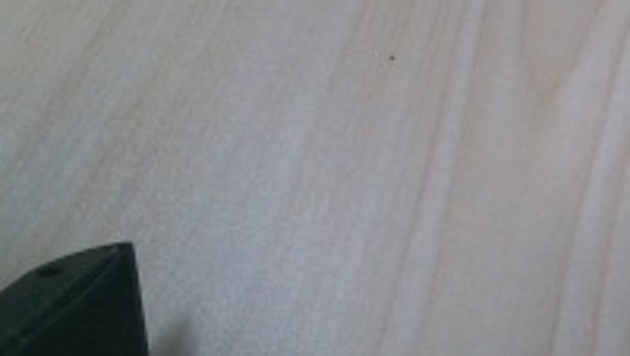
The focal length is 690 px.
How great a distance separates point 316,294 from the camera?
10.4cm

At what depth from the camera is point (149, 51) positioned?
132mm

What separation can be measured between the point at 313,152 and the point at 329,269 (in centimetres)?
2.1

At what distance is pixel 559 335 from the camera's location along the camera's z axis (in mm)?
96

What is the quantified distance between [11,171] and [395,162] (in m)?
0.06

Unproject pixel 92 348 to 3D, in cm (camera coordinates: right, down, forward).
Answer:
(-2.3, 1.8, 7.6)

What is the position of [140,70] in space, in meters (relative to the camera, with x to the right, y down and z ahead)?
(-0.031, -0.019, 0.130)

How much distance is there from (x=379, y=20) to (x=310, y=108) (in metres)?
0.02

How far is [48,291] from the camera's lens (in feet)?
0.24

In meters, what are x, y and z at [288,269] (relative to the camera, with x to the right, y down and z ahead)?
(-0.004, 0.014, 0.106)

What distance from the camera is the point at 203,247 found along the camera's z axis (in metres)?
0.11

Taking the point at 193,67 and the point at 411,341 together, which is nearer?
the point at 411,341

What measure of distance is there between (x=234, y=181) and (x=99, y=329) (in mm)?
43

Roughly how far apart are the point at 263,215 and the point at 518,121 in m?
0.05

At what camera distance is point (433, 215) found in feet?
0.35

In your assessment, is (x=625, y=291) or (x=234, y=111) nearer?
(x=625, y=291)

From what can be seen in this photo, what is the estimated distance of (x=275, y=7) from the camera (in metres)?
0.13

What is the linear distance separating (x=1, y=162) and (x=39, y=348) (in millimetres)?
63

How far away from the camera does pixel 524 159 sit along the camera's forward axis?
0.11 metres

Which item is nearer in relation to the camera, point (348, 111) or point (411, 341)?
point (411, 341)

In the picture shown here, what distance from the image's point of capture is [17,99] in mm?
129
